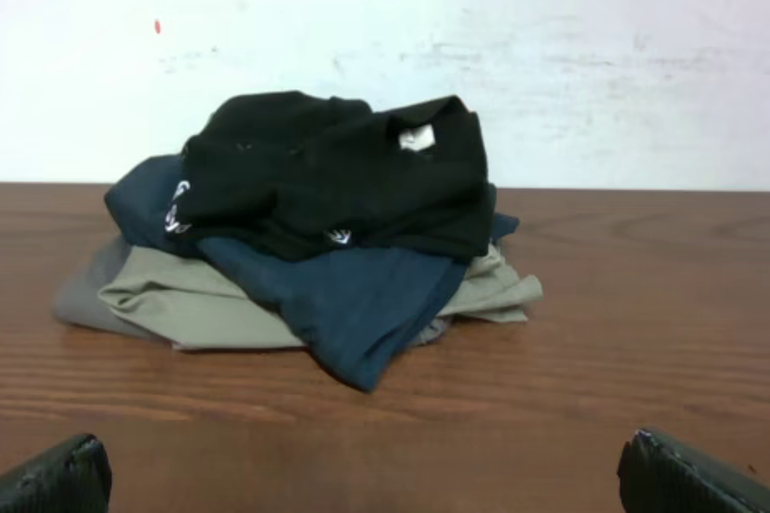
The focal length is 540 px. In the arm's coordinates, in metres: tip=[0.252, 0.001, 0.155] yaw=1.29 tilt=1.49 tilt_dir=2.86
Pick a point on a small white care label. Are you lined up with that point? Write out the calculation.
Small white care label: at (417, 137)
Going straight down, the gripper lands: below the picture
Offset right in the picture: about 0.040 m
Offset up in the picture: about 0.354 m
Picture right, in the arm's axes = (cos(yaw), sin(yaw)) = (cos(1.29), sin(1.29)) = (0.277, 0.961)
Picture up, in the arm's axes = (-sin(yaw), cos(yaw)) = (-0.961, 0.277)
Move = offset right * picture right + offset up * picture up = 0.040 * (0.277, 0.961) + 0.354 * (-0.961, 0.277) = (-0.329, 0.136) m
Target = tip + move = (0.252, 0.001) + (-0.329, 0.136) = (-0.077, 0.137) m
Distance to move = sqrt((-0.329)^2 + 0.136^2) = 0.356 m
Lined up (within 0.02 m)? 0.356 >= 0.02, so no
